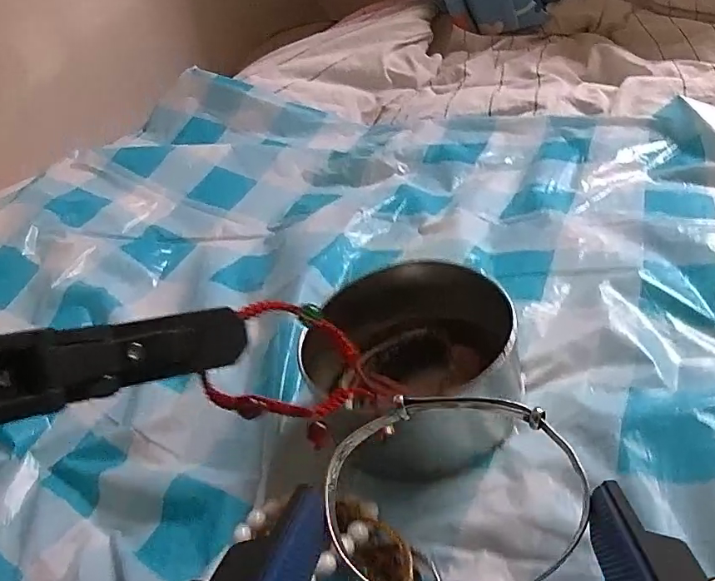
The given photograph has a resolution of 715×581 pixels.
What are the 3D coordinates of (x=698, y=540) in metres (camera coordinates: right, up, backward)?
(0.119, -0.087, -0.136)

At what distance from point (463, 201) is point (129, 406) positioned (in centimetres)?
30.0

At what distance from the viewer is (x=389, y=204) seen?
0.444m

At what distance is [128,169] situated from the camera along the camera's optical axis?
52.4cm

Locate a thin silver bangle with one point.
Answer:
(543, 429)

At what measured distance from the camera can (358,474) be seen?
225 mm

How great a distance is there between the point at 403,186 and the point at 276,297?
18.8 centimetres

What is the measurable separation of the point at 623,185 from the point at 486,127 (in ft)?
0.688

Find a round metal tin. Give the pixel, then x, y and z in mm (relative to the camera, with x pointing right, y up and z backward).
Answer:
(455, 425), at (38, -53, -193)

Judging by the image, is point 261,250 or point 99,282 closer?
point 99,282

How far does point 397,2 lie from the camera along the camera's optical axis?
848 mm

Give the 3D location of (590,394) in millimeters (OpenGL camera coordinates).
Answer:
(106, -47, -214)

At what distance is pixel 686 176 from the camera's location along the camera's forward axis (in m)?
0.364

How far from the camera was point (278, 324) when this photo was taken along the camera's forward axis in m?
0.323

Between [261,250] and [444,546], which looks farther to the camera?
[261,250]

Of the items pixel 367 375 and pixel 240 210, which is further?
pixel 240 210

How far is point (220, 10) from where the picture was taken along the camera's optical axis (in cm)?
95.0

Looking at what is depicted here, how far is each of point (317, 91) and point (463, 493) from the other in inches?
24.02

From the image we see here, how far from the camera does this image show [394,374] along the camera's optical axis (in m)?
0.251
